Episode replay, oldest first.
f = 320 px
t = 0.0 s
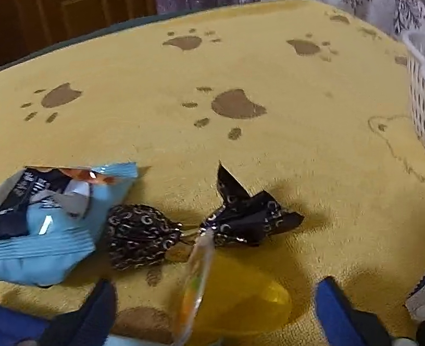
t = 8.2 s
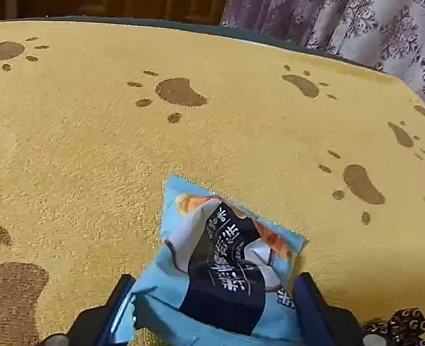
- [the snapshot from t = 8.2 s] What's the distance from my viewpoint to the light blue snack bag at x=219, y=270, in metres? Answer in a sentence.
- It's roughly 0.109 m from the lens.
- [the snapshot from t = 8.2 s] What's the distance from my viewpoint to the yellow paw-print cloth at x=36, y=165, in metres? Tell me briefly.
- Roughly 0.170 m.
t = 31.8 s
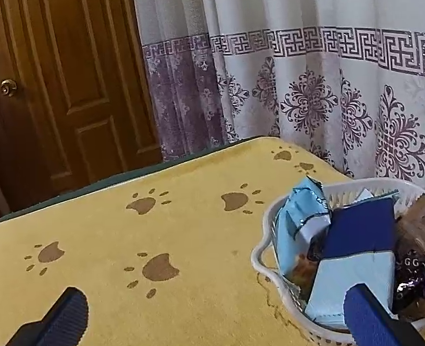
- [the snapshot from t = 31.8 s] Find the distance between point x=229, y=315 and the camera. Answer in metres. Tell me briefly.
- Close to 0.264 m.
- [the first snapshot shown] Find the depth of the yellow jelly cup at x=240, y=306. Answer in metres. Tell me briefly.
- About 0.117 m from the camera.
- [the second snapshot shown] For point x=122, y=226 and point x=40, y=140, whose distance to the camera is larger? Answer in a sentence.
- Point x=40, y=140 is the farther one.
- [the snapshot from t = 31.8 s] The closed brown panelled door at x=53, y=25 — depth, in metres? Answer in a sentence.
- The camera is 1.106 m from the closed brown panelled door at x=53, y=25.
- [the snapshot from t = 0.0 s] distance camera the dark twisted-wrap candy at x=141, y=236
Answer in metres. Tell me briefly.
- Around 0.137 m.
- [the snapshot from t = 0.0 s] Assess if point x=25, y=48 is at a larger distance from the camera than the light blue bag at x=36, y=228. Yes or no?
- yes
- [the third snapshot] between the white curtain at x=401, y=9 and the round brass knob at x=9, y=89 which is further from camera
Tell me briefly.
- The round brass knob.
